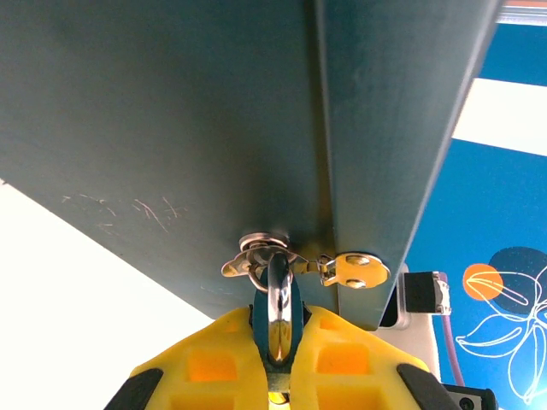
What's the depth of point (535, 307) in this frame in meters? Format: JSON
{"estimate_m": 0.541}
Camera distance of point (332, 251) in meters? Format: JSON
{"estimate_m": 0.081}
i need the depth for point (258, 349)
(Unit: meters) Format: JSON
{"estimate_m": 0.070}
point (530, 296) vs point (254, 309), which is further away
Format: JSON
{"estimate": "point (530, 296)"}
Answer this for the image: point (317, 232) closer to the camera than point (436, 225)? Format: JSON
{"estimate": true}
